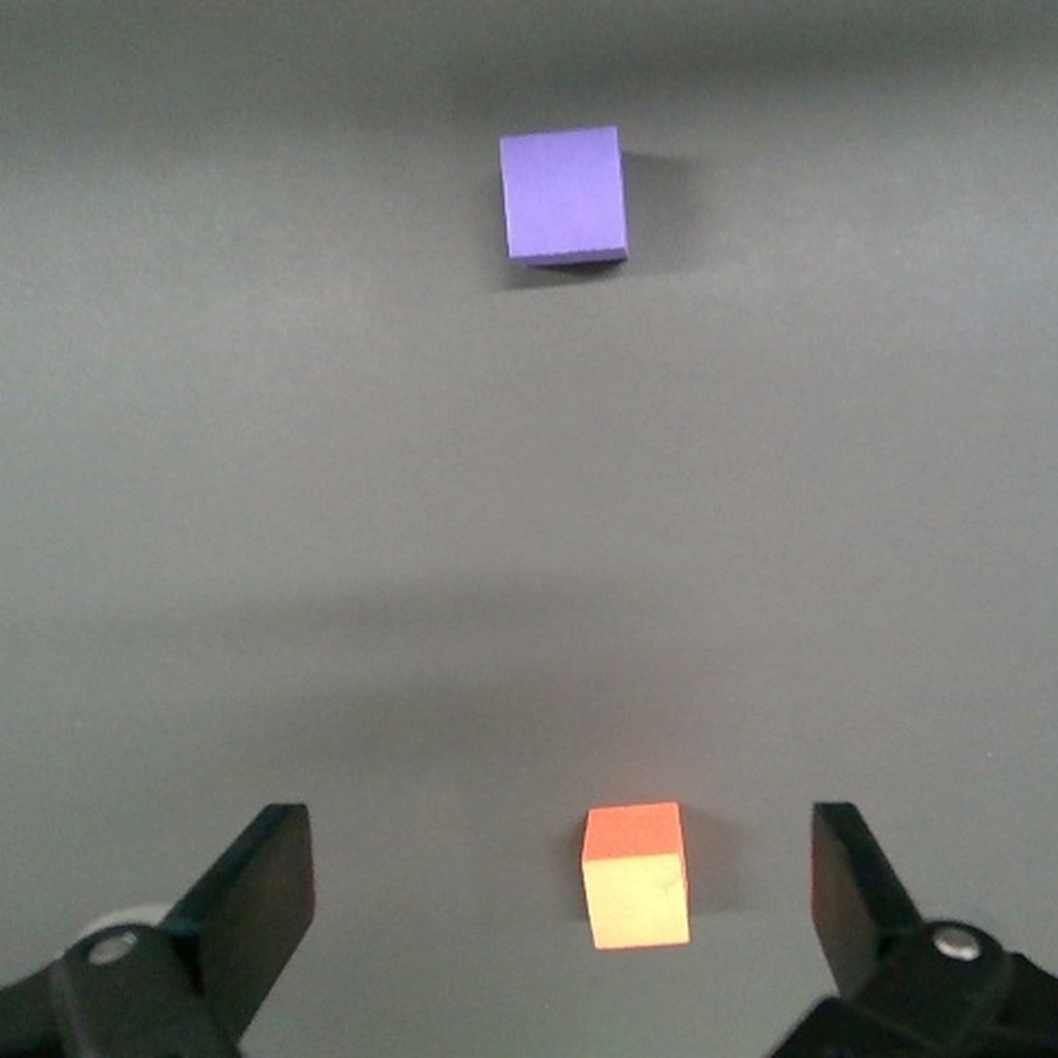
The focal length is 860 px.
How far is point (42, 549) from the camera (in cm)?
56.6
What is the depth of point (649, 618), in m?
0.55
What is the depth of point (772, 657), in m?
0.55
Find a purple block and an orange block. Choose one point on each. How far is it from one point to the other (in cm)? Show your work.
Purple block: pixel (563, 195), depth ≈ 44.7 cm
Orange block: pixel (635, 876), depth ≈ 52.6 cm
Difference in the image plane ≈ 39.2 cm
Depth difference = 52.6 − 44.7 = 7.9 cm
Straight-line distance = √(difference in the image plane² + depth difference²) = √(39.2² + 7.9²) = 40.0 cm
